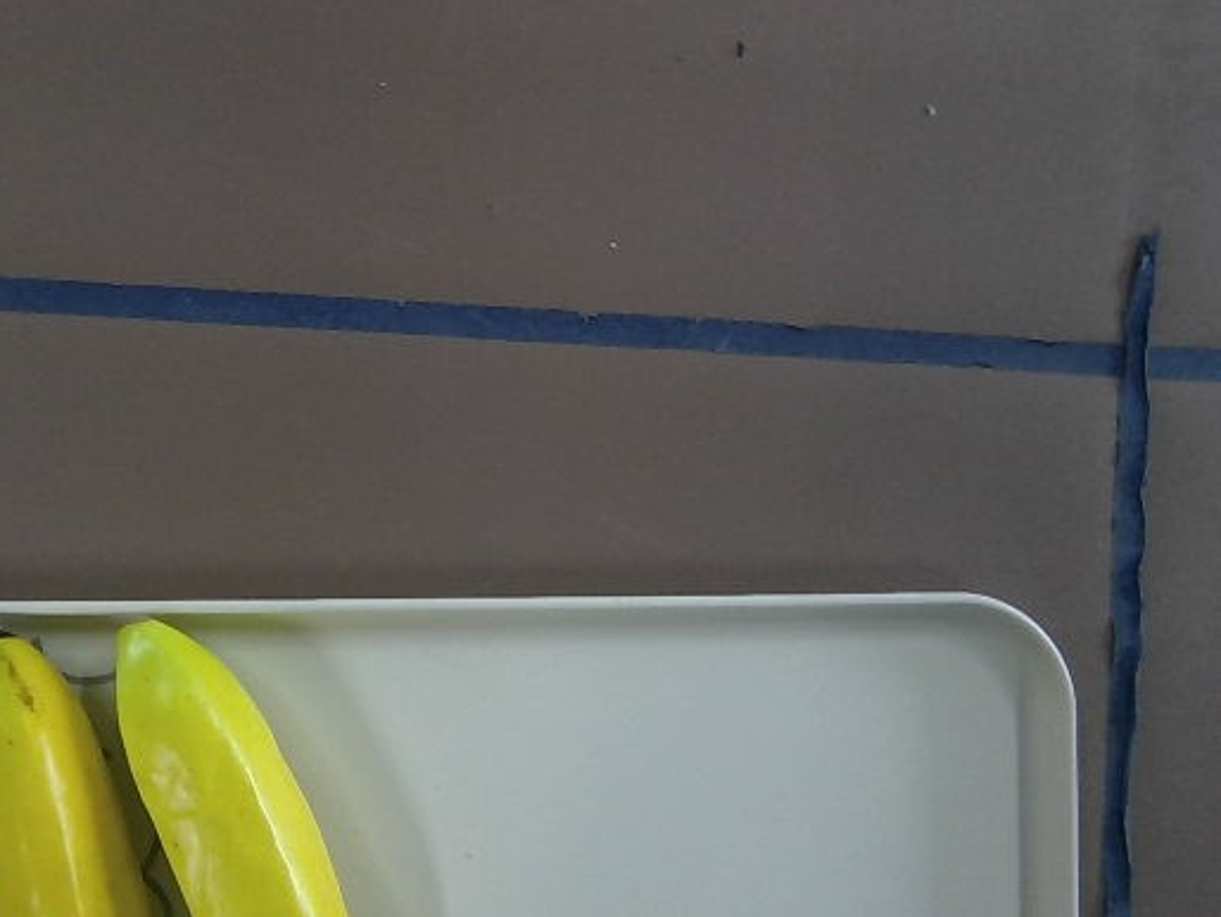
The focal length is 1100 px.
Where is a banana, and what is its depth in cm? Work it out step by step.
Position in the image: (233, 818)
Opposite edges: (167, 857), (308, 805)
Size in the image = √((308 − 167)² + (857 − 805)²) = 150 px
True size ≈ 3.8 cm
Distance from the camera = focal length × true size / size in the image = 1100 × 3.8 / 150 = 27.9 cm
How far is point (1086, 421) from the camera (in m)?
0.33
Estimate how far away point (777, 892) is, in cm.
32.1
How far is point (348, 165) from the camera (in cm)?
32.3
